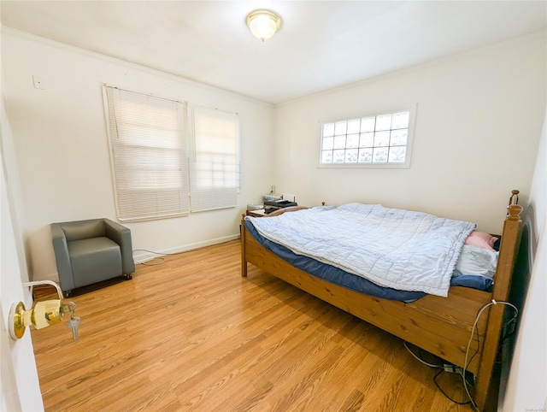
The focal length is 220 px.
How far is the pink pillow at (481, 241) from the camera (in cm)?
200.2
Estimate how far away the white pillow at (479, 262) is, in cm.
150.8
